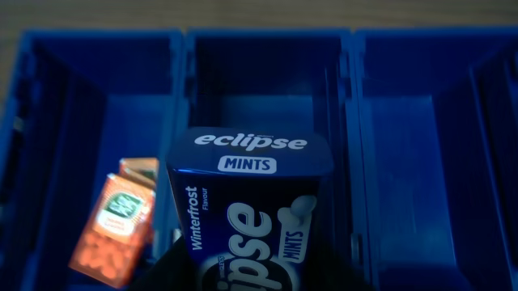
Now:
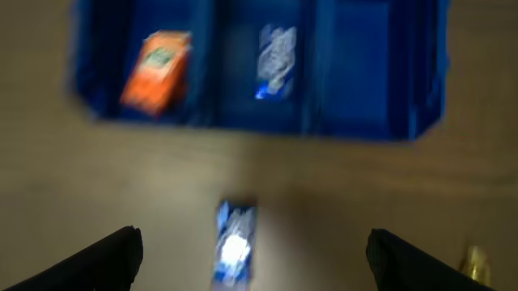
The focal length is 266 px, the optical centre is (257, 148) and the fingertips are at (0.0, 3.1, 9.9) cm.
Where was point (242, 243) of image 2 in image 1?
out of view
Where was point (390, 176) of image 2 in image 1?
out of view
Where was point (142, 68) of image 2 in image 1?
[98, 222]
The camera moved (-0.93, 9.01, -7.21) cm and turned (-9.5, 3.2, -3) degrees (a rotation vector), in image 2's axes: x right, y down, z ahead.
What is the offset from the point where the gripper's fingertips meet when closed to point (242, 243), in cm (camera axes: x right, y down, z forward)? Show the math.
Same point in image 1: out of view, so can't triangulate
Estimated depth ~ 25.7 cm
Right of the camera = (x - centre x) * depth / focal length = (242 - 257) * 25.7 / 266 = -1.4 cm
Down from the camera = (y - centre y) * depth / focal length = (243 - 148) * 25.7 / 266 = 9.2 cm
From the fingertips = (right, down, depth) - fingertips = (-1.4, 9.2, 25.7) - (0.0, 3.1, 9.9) = (-1.4, 6.1, 15.8) cm
Between the fingers? no
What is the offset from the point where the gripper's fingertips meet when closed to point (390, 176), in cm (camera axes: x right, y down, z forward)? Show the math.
Same point in image 1: out of view, so can't triangulate
Estimated depth ~ 29.0 cm
Right of the camera = (x - centre x) * depth / focal length = (390 - 257) * 29.0 / 266 = 14.5 cm
Down from the camera = (y - centre y) * depth / focal length = (176 - 148) * 29.0 / 266 = 3.1 cm
From the fingertips = (right, down, depth) - fingertips = (14.5, 3.1, 29.0) - (0.0, 3.1, 9.9) = (14.5, 0.0, 19.1) cm
Between the fingers? no
